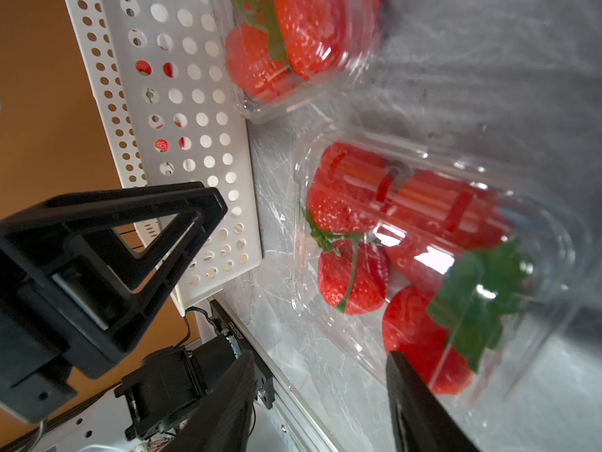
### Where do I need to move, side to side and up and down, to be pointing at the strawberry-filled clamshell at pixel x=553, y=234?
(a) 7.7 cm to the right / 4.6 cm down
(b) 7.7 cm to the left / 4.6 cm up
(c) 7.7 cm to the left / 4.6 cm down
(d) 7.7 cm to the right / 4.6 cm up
(d) 7.7 cm to the right / 4.6 cm up

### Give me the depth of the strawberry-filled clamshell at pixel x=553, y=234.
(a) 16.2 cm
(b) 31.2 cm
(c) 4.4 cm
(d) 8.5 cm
(d) 8.5 cm

